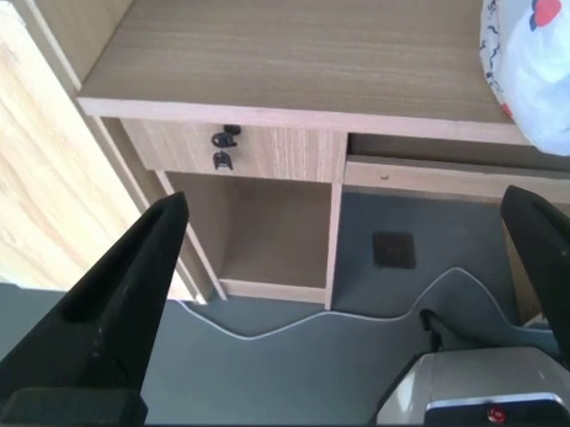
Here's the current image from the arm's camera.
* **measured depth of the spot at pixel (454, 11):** 0.535 meters
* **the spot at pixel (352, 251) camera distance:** 1.077 meters
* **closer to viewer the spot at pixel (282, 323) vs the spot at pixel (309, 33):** the spot at pixel (309, 33)
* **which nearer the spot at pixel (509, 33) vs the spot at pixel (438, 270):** the spot at pixel (509, 33)
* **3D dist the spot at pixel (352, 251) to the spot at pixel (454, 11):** 0.662 meters
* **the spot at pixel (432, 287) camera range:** 1.008 meters
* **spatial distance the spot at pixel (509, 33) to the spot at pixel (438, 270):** 0.763 meters
